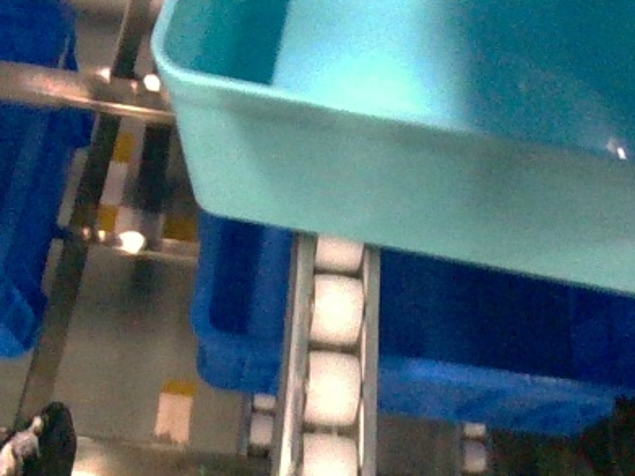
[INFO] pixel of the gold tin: no gold tin in this image
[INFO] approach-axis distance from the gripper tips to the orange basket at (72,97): not in frame
